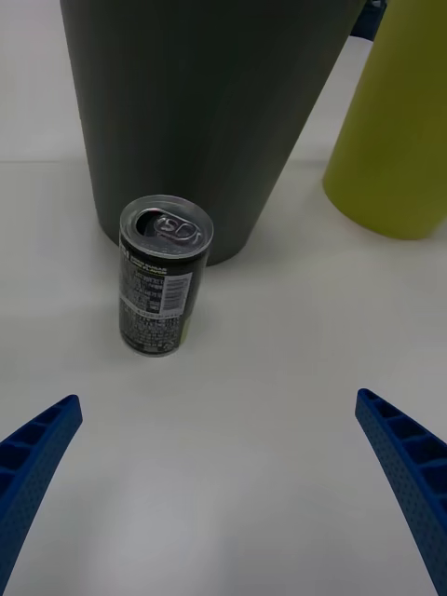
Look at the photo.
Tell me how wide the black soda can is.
0.047 metres
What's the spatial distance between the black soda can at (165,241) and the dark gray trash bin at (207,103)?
0.085 metres
